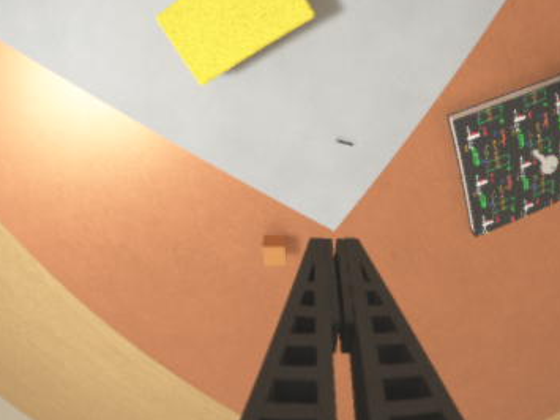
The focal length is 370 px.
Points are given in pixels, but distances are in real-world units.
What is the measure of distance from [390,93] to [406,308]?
11.72 inches

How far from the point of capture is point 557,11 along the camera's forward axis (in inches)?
10.48

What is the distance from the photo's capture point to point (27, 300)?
1886 mm

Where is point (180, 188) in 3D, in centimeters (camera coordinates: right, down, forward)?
(-11.0, -2.2, 40.0)

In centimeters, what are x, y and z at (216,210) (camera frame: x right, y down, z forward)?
(-7.1, 0.1, 41.2)

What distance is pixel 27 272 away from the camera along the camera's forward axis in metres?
1.75

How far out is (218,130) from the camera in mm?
360

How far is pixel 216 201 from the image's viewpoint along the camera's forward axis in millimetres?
406

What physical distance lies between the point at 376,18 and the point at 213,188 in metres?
0.24

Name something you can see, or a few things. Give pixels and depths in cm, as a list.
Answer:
- book [545,125]: 31.6 cm
- sponge [235,13]: 26.4 cm
- key [546,161]: 33.4 cm
- block [275,250]: 40.8 cm

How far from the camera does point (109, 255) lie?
0.46 m

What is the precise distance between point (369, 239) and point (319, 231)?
0.198ft

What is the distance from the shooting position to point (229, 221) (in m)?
0.42

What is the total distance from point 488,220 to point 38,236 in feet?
1.94

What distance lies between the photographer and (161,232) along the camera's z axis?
43.4 centimetres
